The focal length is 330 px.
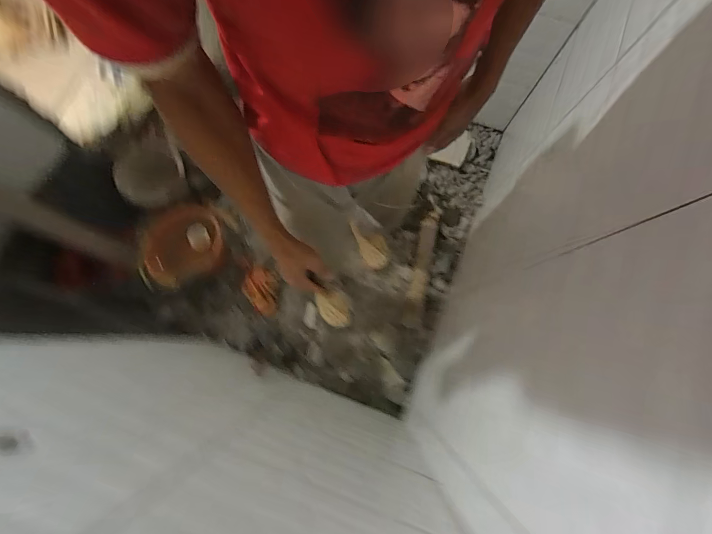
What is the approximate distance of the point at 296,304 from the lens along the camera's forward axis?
1.378m

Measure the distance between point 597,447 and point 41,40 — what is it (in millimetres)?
2524

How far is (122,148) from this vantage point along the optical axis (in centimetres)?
148.5

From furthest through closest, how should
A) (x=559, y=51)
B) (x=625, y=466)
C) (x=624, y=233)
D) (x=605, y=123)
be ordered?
(x=559, y=51) → (x=605, y=123) → (x=624, y=233) → (x=625, y=466)

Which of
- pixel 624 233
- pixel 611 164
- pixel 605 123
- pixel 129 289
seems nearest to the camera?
pixel 624 233

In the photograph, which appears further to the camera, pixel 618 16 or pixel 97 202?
pixel 97 202

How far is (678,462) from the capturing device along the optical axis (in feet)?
0.876

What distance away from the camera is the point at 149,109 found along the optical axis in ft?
5.285

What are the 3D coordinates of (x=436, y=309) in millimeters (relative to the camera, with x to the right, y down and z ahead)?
(328, 173, 1328)

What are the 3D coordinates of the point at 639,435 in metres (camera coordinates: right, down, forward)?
(0.263, 0.156, 0.302)

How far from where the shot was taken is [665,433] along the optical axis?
0.928 ft

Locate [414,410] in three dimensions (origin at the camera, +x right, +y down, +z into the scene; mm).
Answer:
(210, 513, 1169)

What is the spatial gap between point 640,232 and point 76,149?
6.500 ft

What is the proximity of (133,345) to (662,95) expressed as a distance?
44.41 inches

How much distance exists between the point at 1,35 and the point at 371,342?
2316 millimetres

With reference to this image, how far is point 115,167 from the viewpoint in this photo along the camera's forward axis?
4.521 feet

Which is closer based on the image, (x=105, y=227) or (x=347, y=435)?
(x=347, y=435)

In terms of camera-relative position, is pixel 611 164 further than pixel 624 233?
Yes

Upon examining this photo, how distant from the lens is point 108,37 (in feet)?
0.784

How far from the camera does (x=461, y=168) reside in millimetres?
1528

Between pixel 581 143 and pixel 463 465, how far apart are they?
668mm

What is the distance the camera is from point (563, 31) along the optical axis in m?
1.040

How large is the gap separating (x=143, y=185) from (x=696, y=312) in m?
1.706
